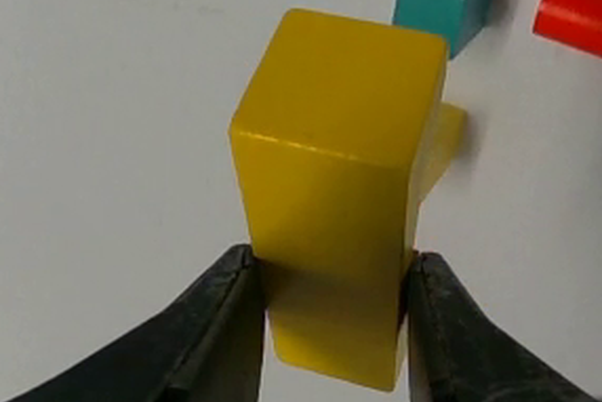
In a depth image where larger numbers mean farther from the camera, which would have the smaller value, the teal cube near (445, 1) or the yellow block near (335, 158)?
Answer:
the yellow block
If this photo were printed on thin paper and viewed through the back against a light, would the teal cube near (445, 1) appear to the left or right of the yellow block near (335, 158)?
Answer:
left
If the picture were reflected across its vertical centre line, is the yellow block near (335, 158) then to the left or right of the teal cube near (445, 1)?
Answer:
right
